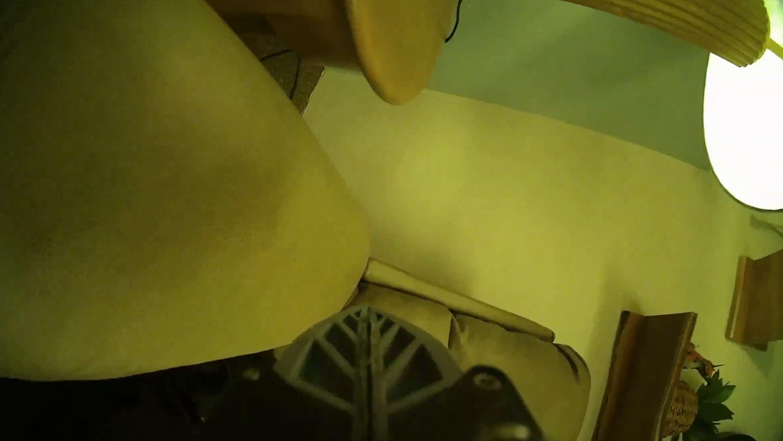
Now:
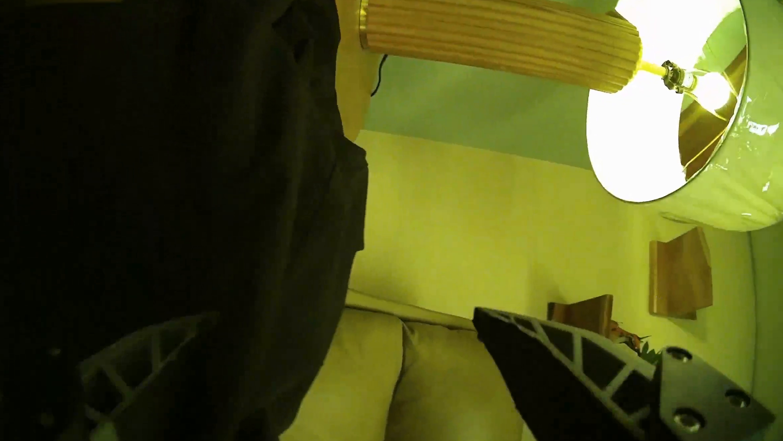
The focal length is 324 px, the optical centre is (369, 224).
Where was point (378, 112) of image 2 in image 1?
[450, 70]
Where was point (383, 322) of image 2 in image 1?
[429, 310]
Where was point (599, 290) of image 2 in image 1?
[680, 305]
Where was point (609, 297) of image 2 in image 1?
[693, 315]
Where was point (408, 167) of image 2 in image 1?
[480, 138]
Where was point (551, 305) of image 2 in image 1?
[626, 314]
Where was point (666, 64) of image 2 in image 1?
out of view
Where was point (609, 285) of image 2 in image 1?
[690, 299]
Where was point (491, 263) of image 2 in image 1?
[563, 257]
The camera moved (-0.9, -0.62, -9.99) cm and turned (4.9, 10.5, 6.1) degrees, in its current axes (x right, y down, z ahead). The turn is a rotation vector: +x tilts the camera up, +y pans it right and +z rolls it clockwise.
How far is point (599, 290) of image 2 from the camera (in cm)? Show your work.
In image 1: (680, 305)
Lens distortion: too large to triangulate
Estimated depth ≈ 115.1 cm
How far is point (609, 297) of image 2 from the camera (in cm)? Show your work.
In image 1: (693, 315)
Lens distortion: too large to triangulate
Estimated depth ≈ 89.0 cm
